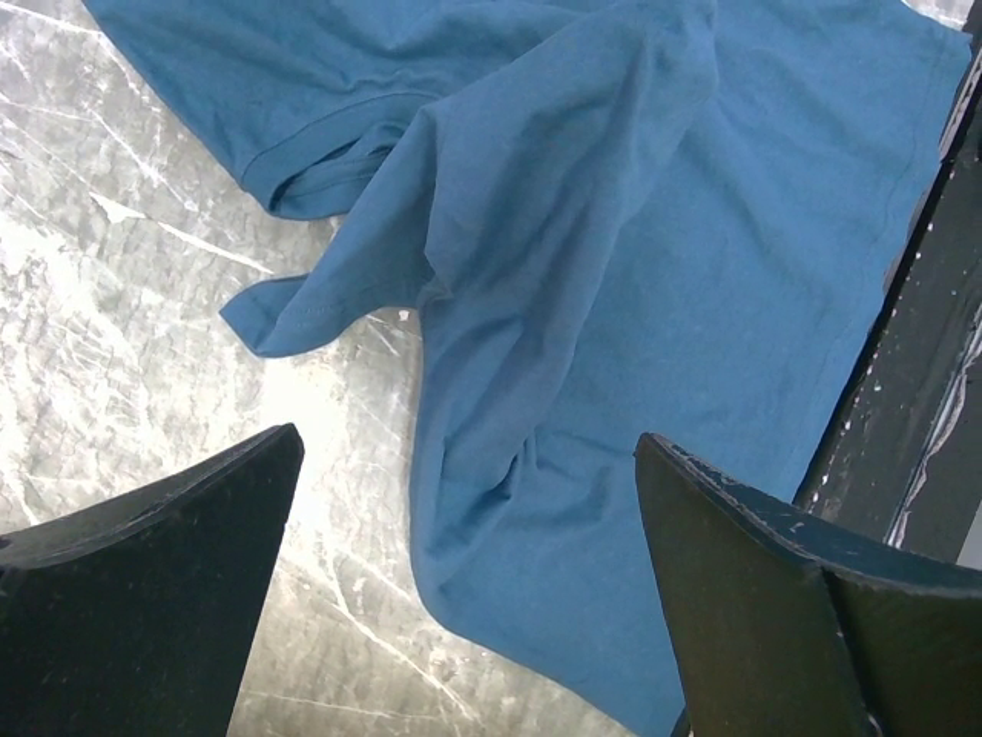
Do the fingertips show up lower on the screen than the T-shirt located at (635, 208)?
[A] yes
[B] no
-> [A]
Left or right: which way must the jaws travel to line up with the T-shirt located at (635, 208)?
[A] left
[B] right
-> [B]
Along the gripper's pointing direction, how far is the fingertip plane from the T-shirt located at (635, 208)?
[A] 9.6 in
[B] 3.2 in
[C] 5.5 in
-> [C]
